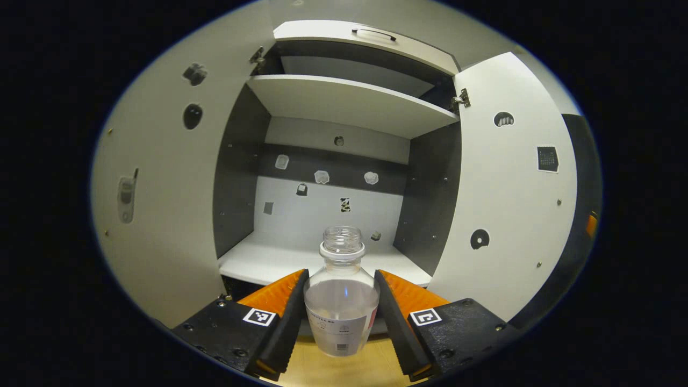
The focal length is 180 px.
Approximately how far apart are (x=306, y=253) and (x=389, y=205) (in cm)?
32.7

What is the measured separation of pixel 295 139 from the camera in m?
0.514

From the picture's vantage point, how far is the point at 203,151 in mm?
185

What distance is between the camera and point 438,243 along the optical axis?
1.130 feet

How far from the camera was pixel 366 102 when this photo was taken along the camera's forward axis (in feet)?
1.171

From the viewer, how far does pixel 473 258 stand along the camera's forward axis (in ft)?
0.718

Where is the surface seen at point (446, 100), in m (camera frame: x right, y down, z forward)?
(0.287, -0.304, 0.347)

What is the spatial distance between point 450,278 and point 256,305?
33.7 cm

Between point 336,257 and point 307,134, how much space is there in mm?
512

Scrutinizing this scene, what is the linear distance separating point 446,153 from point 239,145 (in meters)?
0.503

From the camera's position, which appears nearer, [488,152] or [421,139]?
[488,152]

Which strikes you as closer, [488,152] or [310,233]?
[488,152]

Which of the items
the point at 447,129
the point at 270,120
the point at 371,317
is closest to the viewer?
the point at 371,317

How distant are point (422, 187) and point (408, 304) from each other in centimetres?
44.4

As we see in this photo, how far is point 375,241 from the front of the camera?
0.579m

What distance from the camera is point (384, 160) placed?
563 millimetres

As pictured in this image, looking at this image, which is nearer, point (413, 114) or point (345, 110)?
point (413, 114)

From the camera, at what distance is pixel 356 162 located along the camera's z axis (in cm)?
55.0

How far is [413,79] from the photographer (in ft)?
1.283

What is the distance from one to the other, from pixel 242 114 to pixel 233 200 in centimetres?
22.9

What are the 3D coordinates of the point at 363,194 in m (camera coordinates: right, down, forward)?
(0.065, -0.005, 0.560)

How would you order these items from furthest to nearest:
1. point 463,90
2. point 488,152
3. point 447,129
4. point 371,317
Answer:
point 447,129 → point 463,90 → point 488,152 → point 371,317

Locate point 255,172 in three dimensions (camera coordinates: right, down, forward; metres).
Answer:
(-0.271, -0.082, 0.475)
